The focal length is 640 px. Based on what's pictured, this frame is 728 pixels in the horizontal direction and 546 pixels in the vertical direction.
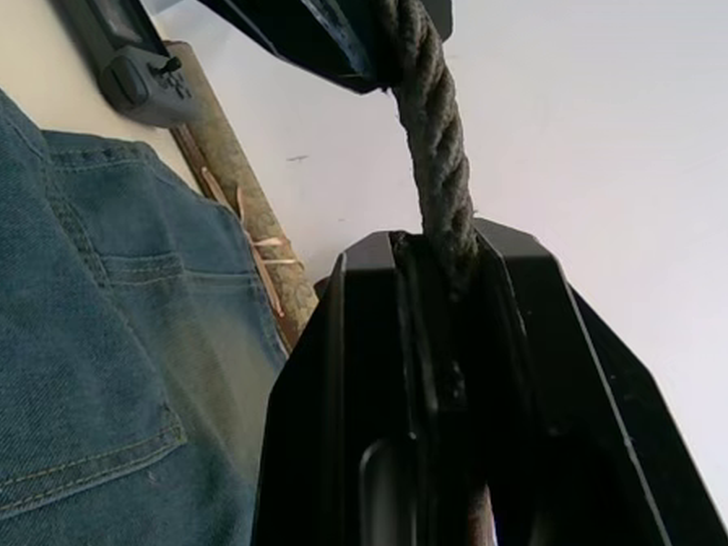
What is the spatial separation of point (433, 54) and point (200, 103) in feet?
1.667

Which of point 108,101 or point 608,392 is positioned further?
point 108,101

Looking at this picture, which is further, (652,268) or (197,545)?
(652,268)

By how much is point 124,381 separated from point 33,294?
0.051m

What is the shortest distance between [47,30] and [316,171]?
32.0 cm

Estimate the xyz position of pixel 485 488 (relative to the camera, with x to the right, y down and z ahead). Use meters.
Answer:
(0.013, 0.023, 0.068)

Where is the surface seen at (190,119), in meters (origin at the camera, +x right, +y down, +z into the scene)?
(-0.133, -0.119, 0.494)

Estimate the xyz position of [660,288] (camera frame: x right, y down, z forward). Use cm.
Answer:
(27.2, 1.4, 58.5)

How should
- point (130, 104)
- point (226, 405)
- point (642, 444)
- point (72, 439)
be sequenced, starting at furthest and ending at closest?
point (130, 104), point (226, 405), point (72, 439), point (642, 444)

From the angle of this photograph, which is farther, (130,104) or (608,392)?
(130,104)

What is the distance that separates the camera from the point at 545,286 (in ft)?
0.224

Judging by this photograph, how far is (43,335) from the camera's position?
0.705 feet

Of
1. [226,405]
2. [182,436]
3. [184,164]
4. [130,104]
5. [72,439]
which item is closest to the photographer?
[72,439]

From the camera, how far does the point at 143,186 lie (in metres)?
0.358

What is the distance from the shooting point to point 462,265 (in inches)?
2.97

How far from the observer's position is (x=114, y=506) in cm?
21.1

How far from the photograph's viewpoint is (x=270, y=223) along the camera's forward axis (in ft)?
1.829

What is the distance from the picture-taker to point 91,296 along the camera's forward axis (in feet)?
0.843

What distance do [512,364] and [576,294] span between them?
0.040 feet

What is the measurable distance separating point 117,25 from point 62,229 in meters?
0.241

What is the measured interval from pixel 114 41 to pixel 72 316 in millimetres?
261

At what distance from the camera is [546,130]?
2.033ft

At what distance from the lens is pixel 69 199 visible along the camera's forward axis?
0.918 ft
